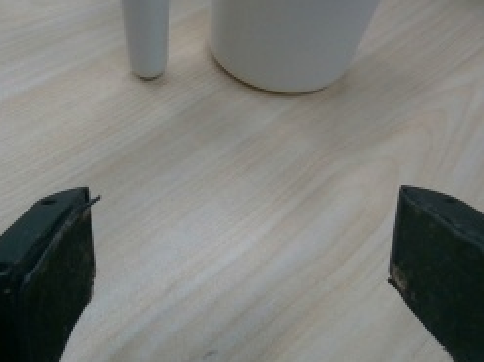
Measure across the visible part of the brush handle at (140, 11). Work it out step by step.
True size ~ 1.7 cm
Edge pixels: (124, 11), (168, 11)
Size in pixels = 168 - 124 = 44 px
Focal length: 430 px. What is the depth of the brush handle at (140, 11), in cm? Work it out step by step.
Distance = focal length * true size / size in pixels = 430 * 1.7 / 44 = 16.6 cm
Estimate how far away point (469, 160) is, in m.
0.18
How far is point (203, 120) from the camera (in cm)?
18.0
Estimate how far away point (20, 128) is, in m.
0.17
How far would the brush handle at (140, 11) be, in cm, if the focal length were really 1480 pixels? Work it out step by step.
Distance = focal length * true size / size in pixels = 1480 * 1.7 / 44 = 57.2 cm
